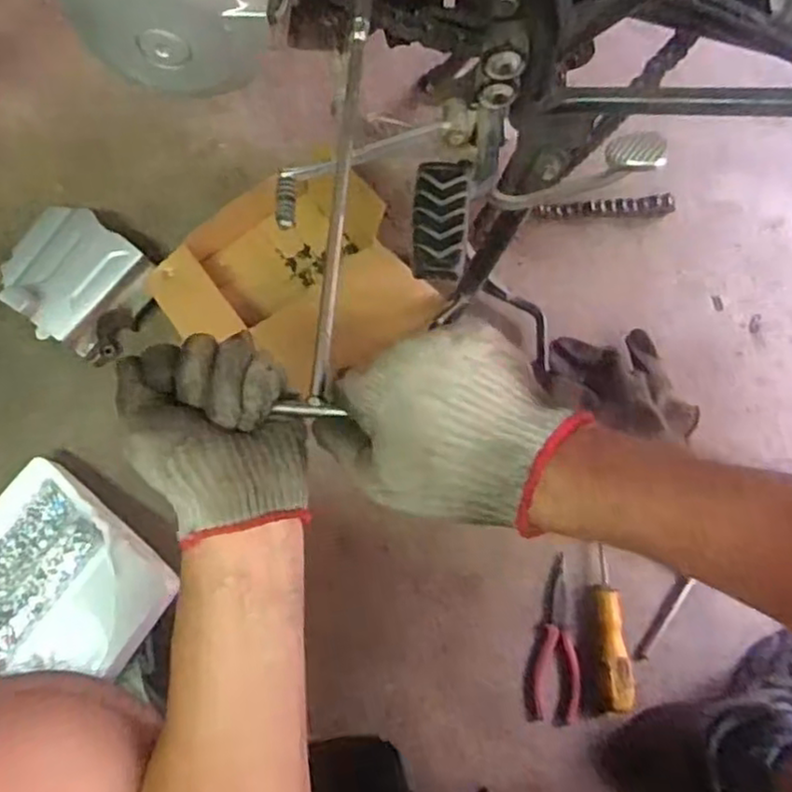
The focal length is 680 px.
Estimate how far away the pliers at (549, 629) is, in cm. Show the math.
Edge pixels: (557, 554), (557, 726)
Physical span across the line of sight: about 17.5 cm
Span in the image = 726 - 554 = 172 px
Distance = focal length * physical span / span in the image = 680 * 17.5 / 172 = 69.2 cm
